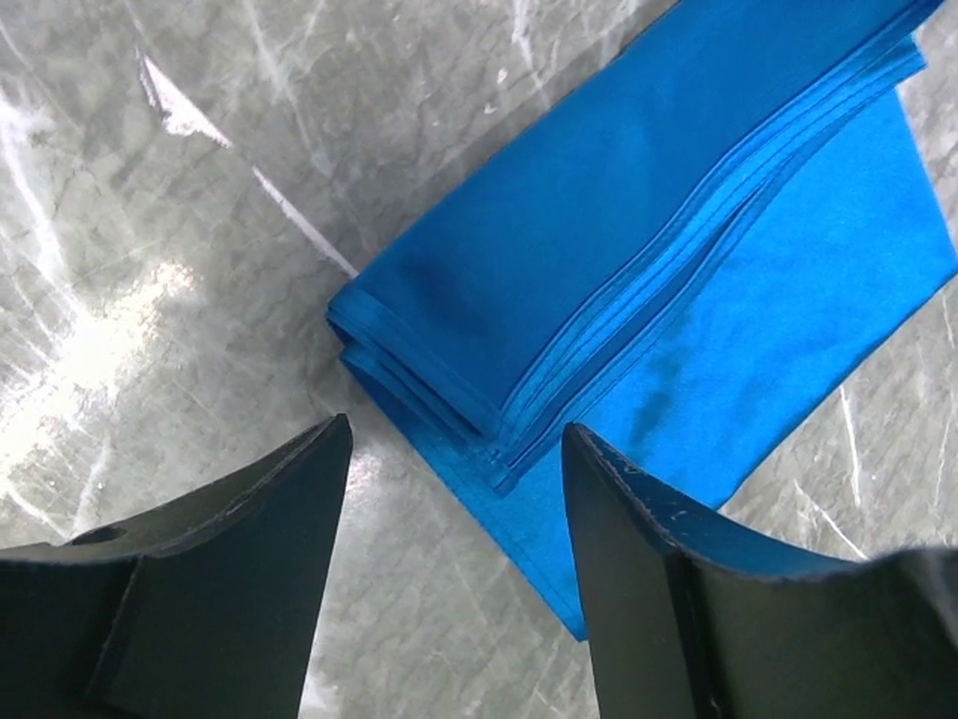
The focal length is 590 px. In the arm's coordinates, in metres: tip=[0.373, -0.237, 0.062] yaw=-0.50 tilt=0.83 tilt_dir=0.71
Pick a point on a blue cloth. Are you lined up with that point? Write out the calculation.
Blue cloth: pixel (674, 265)
Where the gripper would land if it went straight down: (422, 410)
Offset right in the image ~ 0.095 m
Offset up in the image ~ 0.046 m
Image right, in the arm's axes = (cos(yaw), sin(yaw)) = (cos(-0.50), sin(-0.50)) = (0.878, -0.479)
Image up, in the arm's axes = (-sin(yaw), cos(yaw)) = (0.479, 0.878)
Move = offset right * image right + offset up * image up = 0.095 * (0.878, -0.479) + 0.046 * (0.479, 0.878) = (0.105, -0.005) m
Goal = tip + move = (0.373, -0.237) + (0.105, -0.005) = (0.478, -0.242) m
Length of the move = sqrt(0.105**2 + (-0.005)**2) = 0.105 m
Lined up (within 0.02 m)? 0.105 >= 0.02, so no
